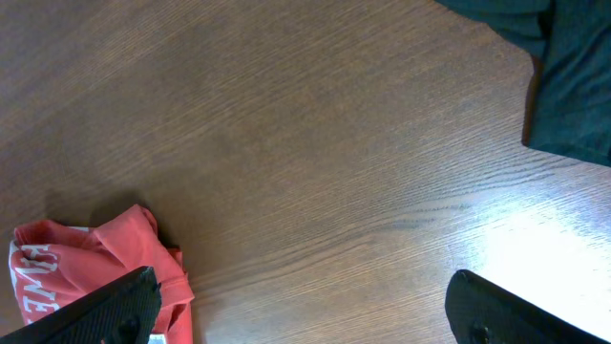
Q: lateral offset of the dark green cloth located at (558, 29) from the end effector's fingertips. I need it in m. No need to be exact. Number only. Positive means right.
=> +0.20
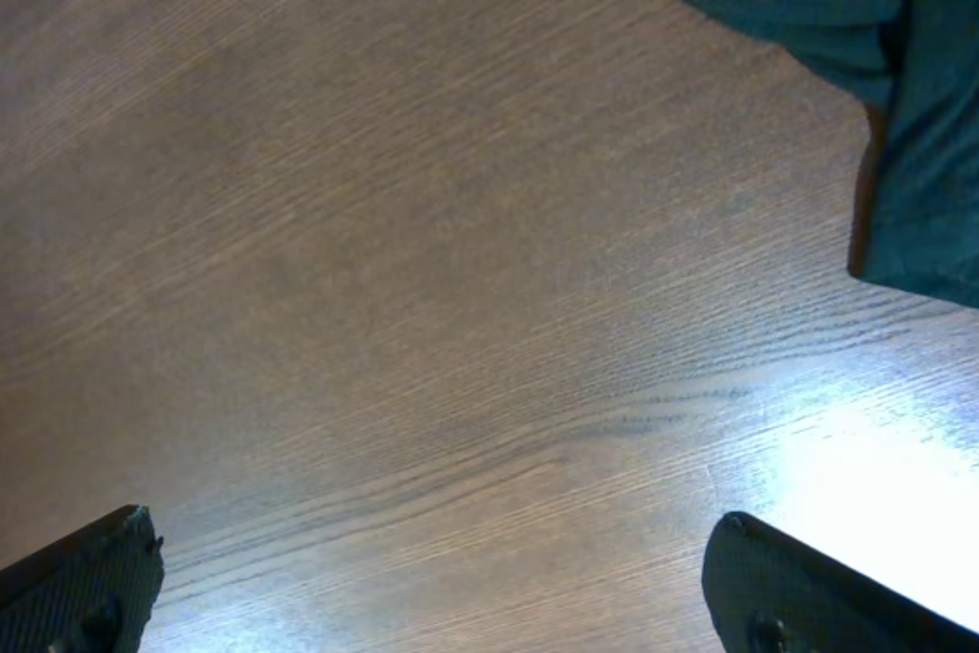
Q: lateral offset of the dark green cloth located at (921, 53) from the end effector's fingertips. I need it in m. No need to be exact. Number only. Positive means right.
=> +0.20
